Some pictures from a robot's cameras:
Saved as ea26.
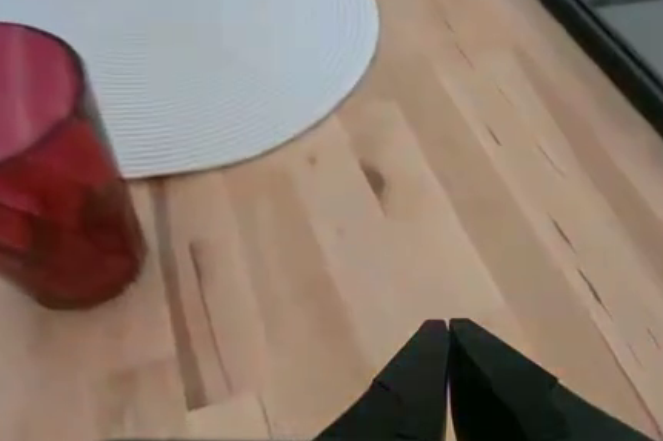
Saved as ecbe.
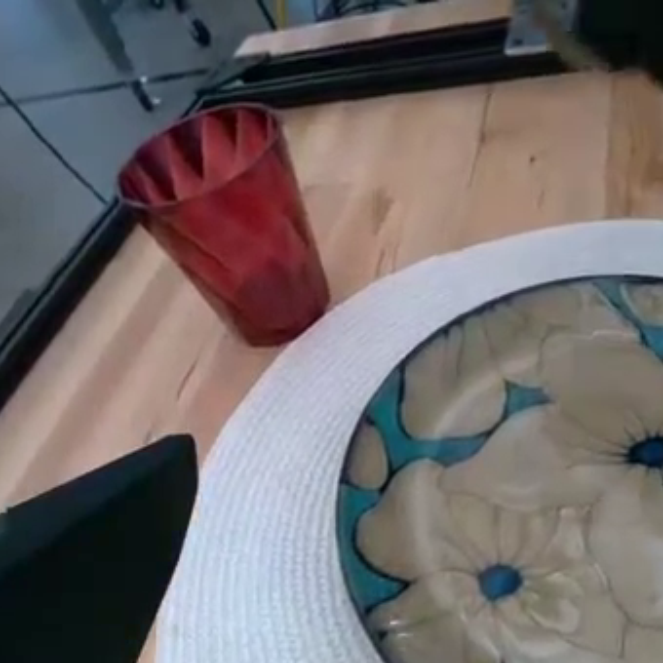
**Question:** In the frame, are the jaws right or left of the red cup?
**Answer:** right

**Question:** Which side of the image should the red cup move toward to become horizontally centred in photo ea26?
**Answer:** right

